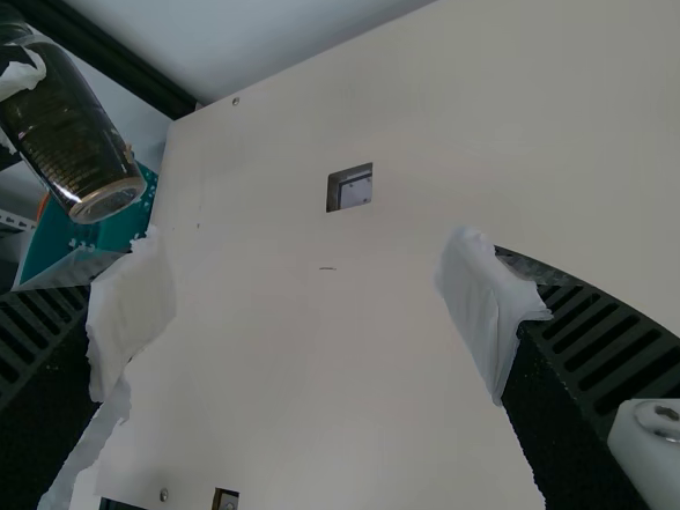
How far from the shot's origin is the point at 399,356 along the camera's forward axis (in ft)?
1.433

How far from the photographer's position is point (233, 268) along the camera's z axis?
0.603 meters

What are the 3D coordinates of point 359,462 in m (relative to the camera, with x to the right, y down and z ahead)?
(0.018, 0.196, 0.427)

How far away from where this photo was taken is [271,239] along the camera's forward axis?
578 mm

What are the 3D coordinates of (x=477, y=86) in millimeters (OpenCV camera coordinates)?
(143, -177, 478)

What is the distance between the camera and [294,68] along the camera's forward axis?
655mm

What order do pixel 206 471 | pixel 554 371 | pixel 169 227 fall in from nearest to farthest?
pixel 554 371
pixel 206 471
pixel 169 227

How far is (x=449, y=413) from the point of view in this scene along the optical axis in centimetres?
39.5

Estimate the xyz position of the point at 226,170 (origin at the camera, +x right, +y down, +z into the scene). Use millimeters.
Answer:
(-169, -125, 674)

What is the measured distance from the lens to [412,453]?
1.318ft

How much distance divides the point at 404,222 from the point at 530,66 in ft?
0.646

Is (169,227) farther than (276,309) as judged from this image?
Yes

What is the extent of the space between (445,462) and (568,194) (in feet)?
0.831

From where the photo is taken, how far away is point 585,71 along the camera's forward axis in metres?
0.419

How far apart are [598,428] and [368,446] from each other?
393mm

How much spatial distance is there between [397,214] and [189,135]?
445 mm

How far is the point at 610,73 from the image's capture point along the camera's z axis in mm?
406

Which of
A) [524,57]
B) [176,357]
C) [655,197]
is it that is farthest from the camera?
[176,357]

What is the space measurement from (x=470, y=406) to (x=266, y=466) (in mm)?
233

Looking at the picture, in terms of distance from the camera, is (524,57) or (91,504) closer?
(524,57)

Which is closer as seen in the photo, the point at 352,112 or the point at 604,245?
the point at 604,245

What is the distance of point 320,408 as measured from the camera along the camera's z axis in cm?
46.6

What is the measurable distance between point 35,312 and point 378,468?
0.390 meters
